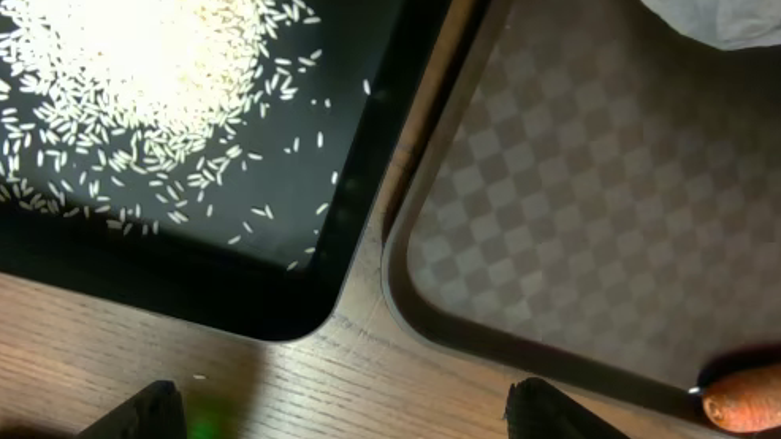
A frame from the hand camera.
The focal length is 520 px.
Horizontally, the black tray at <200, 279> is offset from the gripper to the left.
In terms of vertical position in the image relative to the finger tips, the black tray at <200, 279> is further up.
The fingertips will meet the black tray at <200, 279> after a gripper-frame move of 64 millimetres left, 53 millimetres down and 128 millimetres forward.
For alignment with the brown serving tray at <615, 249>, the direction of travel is right.
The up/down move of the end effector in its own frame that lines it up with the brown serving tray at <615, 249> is 47 millimetres down.
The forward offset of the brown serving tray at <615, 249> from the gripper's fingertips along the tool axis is 146 millimetres.
